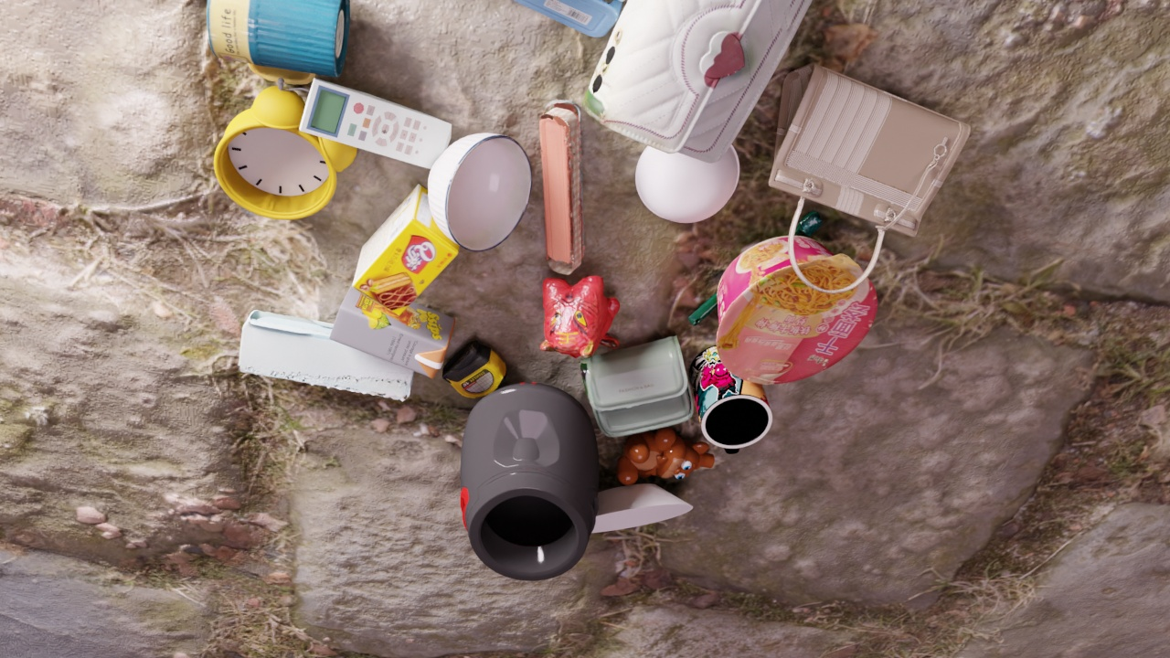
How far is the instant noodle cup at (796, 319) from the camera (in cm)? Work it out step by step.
Endpoints: (717, 305), (878, 305)
Physical size: about 17.8 cm
Size in the image = 878 - 717 = 161 px
Focal length: about 840 px
Depth = focal length * physical size / size in the image = 840 * 17.8 / 161 = 92.9 cm
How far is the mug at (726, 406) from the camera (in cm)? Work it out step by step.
Endpoints: (707, 348), (747, 446)
Physical size: about 12.8 cm
Size in the image = sqrt((747 - 707)^2 + (446 - 348)^2) = 106 px
Depth = focal length * physical size / size in the image = 840 * 12.8 / 106 = 101.4 cm
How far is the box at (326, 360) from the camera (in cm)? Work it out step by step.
Endpoints: (239, 341), (413, 373)
Physical size: about 20.7 cm
Size in the image = sqrt((413 - 239)^2 + (373 - 341)^2) = 177 px
Depth = focal length * physical size / size in the image = 840 * 20.7 / 177 = 98.2 cm
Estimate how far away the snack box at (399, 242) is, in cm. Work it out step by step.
Endpoints: (428, 200), (352, 285)
Physical size: about 12.0 cm
Size in the image = sqrt((428 - 352)^2 + (285 - 200)^2) = 114 px
Depth = focal length * physical size / size in the image = 840 * 12.0 / 114 = 88.4 cm
